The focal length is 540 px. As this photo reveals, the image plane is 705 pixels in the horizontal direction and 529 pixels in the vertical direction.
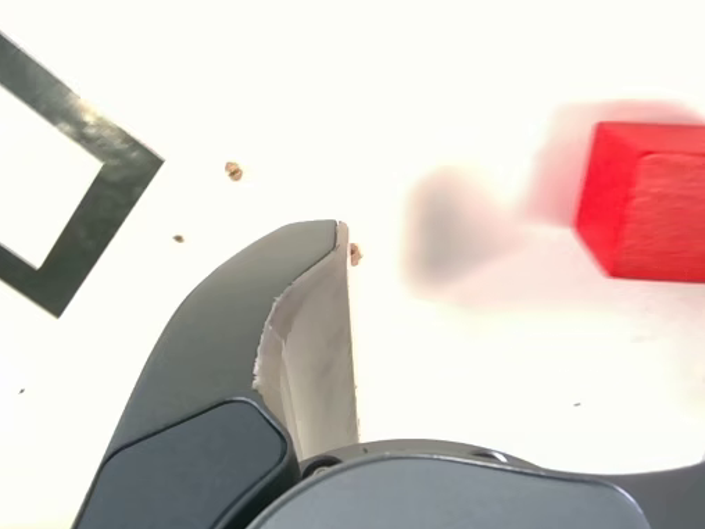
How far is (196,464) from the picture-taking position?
0.066 meters

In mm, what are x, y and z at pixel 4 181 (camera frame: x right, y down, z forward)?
(-140, -34, 215)

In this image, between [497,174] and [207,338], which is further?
[497,174]

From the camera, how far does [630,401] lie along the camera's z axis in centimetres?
23.7

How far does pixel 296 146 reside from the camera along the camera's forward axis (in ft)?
0.655

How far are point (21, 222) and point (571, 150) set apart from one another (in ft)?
0.716

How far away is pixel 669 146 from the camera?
0.515 ft

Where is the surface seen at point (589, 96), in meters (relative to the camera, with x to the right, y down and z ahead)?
(0.080, -0.057, 0.185)

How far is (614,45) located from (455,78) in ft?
0.168

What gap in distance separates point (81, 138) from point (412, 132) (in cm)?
12.5

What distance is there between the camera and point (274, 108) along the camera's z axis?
0.638 feet

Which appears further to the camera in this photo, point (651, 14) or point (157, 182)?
point (157, 182)

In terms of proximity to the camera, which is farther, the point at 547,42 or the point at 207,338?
the point at 547,42

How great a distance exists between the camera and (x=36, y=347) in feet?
0.821

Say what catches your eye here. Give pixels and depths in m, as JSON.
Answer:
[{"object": "red cube", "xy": [673, 202], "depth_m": 0.156}]

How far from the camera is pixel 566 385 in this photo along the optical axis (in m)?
0.236

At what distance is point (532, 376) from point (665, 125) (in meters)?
0.112

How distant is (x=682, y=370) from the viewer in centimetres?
22.8
